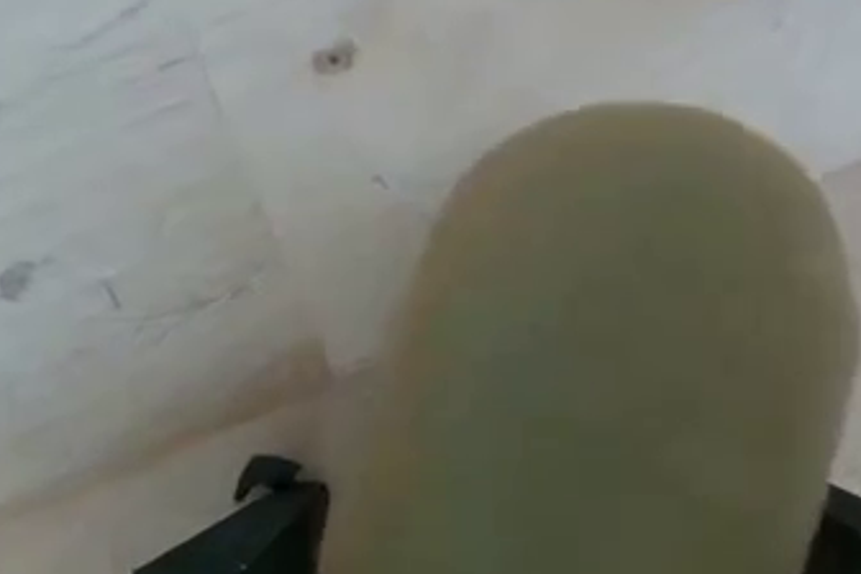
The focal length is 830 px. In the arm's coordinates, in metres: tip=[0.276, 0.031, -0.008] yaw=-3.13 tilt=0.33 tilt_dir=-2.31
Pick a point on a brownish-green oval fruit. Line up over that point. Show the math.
Brownish-green oval fruit: pixel (590, 439)
Going straight down, the gripper lands at: (539, 498)
Gap right in the picture ≈ -0.005 m, ignoring height (the point only appears right of the landing spot because of the viewpoint)
Gap up in the picture ≈ 0.014 m
Picture right, in the arm's axes = (cos(yaw), sin(yaw)) = (cos(-3.13), sin(-3.13)) = (-1.000, -0.012)
Picture up, in the arm's axes = (-sin(yaw), cos(yaw)) = (0.012, -1.000)
Move = gap right × picture right + gap up × picture up = -0.005 × (-1.000, -0.012) + 0.014 × (0.012, -1.000) = (0.005, -0.014) m
Goal = tip + move = (0.276, 0.031) + (0.005, -0.014) = (0.281, 0.017) m
Distance to move = √(0.005² + (-0.014)²) = 0.015 m
Lined up already (within 0.02 m)? 0.015 < 0.02, so yes
